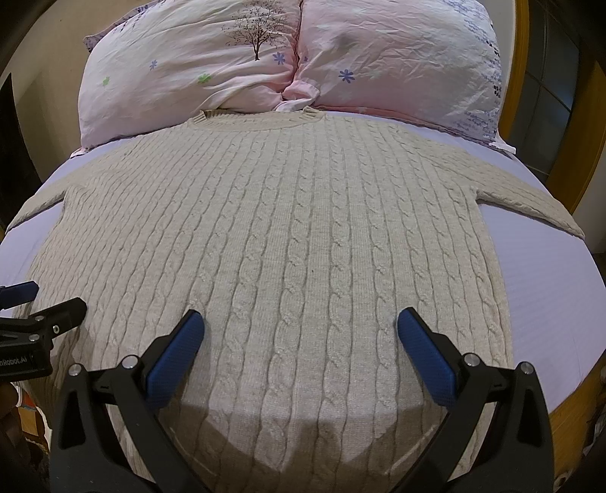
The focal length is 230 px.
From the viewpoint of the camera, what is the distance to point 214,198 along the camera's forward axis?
180mm

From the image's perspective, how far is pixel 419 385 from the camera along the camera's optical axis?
89mm

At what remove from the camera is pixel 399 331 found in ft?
0.356

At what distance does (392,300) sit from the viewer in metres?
0.125

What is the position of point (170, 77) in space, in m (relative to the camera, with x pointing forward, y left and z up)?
(0.288, 0.232, 0.308)

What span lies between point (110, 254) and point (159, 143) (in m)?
0.196

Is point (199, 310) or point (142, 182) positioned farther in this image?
point (142, 182)

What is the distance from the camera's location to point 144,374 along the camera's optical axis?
0.197ft

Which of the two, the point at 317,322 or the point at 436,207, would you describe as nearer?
the point at 317,322

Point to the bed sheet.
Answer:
(548,295)

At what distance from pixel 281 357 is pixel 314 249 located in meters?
0.070

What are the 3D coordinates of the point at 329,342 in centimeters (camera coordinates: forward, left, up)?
(11.0, -1.5, -4.7)

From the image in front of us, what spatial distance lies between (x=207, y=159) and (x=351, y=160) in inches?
5.82

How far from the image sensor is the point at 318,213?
16.9cm

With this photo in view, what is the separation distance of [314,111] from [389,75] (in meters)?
0.157

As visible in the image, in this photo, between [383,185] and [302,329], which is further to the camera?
[383,185]

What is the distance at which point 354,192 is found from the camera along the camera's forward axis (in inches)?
7.24

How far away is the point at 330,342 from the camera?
0.110 meters
